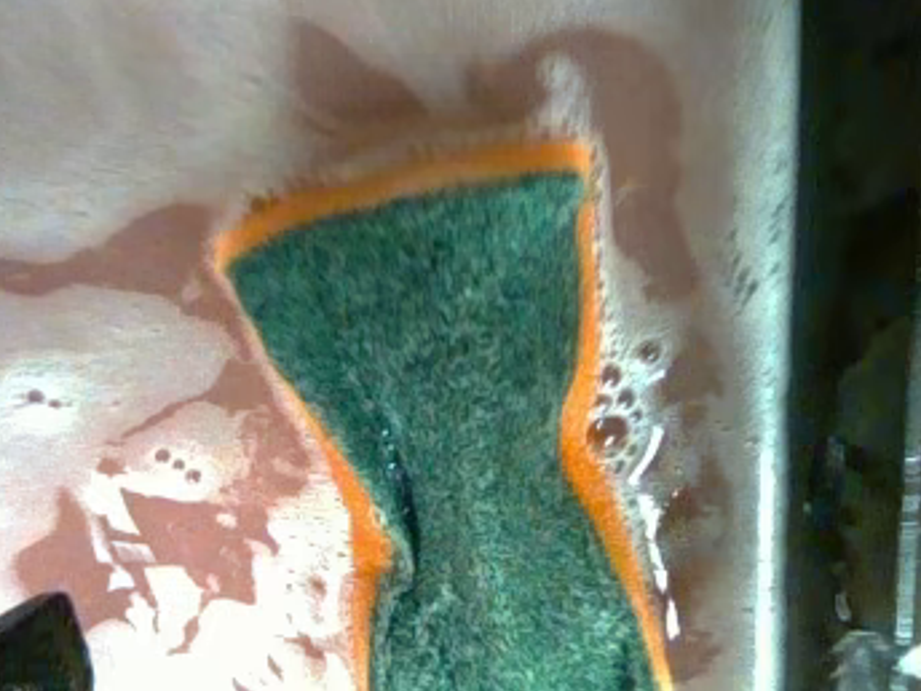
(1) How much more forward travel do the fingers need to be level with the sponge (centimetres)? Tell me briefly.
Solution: 3.8 centimetres forward.
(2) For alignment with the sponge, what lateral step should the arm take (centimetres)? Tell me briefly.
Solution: My estimate is 1.3 centimetres to the left.
